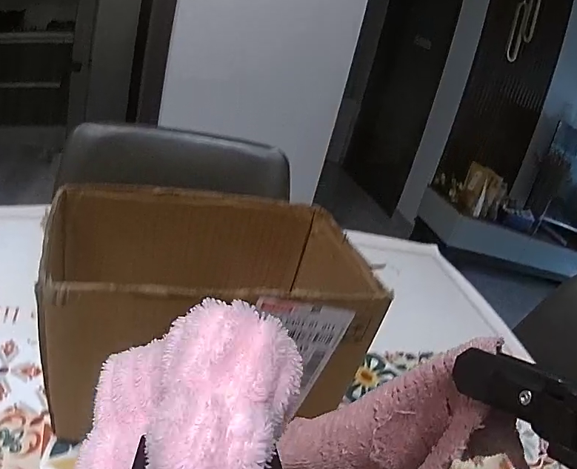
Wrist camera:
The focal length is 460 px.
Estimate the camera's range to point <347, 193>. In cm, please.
328.4 centimeters
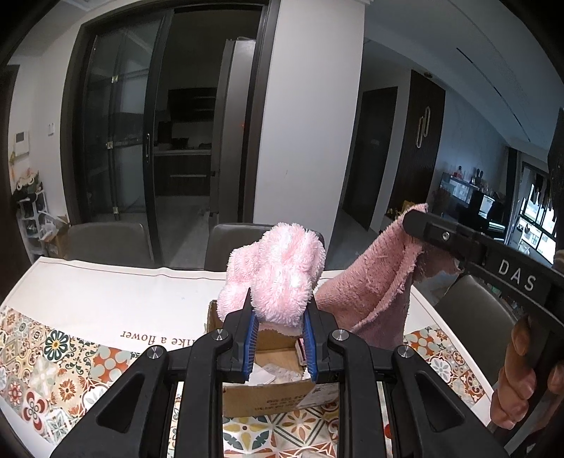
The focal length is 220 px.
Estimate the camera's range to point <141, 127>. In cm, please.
108.7 centimeters
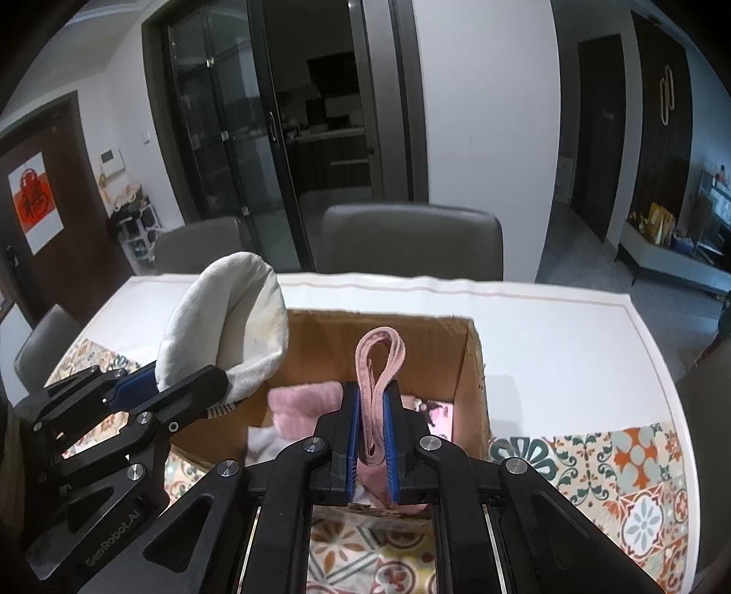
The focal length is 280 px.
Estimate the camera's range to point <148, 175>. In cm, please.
129.5 centimeters
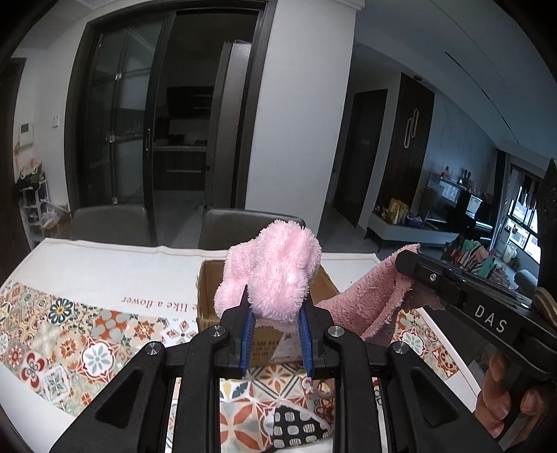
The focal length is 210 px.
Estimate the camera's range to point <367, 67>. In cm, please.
225.6 centimeters
